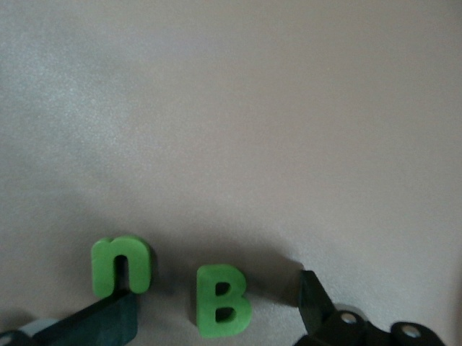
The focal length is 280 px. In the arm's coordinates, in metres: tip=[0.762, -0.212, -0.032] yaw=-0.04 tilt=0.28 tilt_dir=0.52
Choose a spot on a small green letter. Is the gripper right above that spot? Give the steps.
Small green letter: pixel (215, 277)
Going straight down, the gripper lands at: (215, 281)
Offset right in the picture ≈ -0.005 m
Offset up in the picture ≈ 0.012 m
Picture right, in the arm's axes = (cos(yaw), sin(yaw)) = (cos(-0.04), sin(-0.04)) = (0.999, -0.040)
Picture up, in the arm's axes = (-sin(yaw), cos(yaw)) = (0.040, 0.999)
Move = offset right × picture right + offset up × picture up = -0.005 × (0.999, -0.040) + 0.012 × (0.040, 0.999) = (-0.005, 0.012) m
Goal = tip + move = (0.762, -0.212) + (-0.005, 0.012) = (0.757, -0.200) m
Length of the move = √((-0.005)² + 0.012²) = 0.013 m
Lined up (within 0.02 m)? 0.013 < 0.02, so yes
